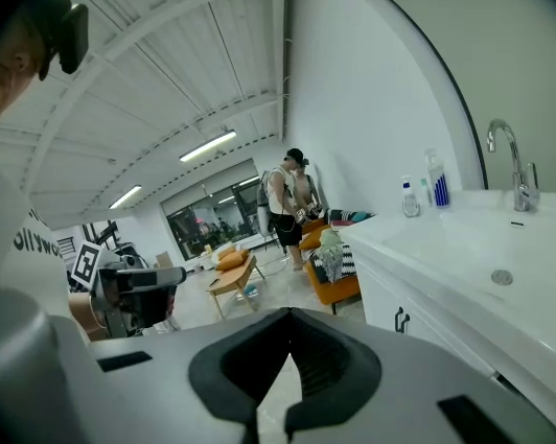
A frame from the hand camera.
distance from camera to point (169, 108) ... 1.769 m.
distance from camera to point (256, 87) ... 2.073 m.
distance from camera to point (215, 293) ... 1.540 m.
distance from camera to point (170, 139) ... 2.457 m.
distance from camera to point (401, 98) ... 0.497 m.
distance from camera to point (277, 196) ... 1.770 m.
